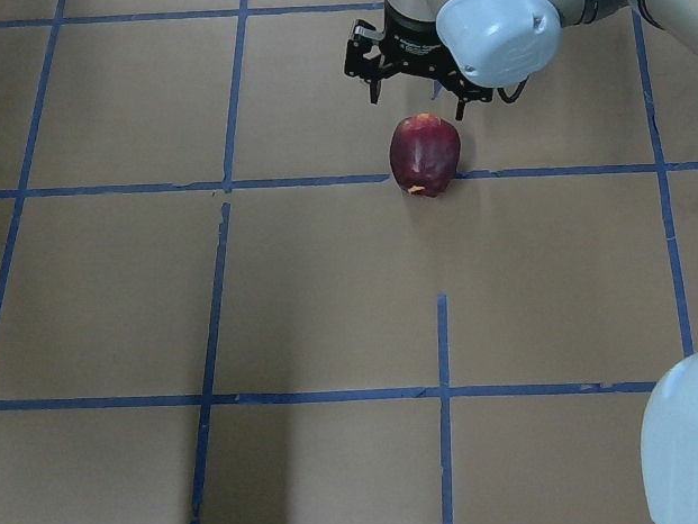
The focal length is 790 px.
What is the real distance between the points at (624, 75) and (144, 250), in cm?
58.5
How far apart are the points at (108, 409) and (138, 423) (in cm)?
3.7
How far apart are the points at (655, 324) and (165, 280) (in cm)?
52.1
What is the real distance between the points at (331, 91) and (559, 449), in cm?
47.5
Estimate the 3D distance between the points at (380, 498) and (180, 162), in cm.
43.5
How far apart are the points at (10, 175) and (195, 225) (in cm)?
23.5
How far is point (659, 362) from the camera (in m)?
0.787
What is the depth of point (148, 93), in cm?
95.1
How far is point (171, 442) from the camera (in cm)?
77.8
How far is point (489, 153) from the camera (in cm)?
89.4
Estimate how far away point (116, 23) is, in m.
0.995
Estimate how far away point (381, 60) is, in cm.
77.9
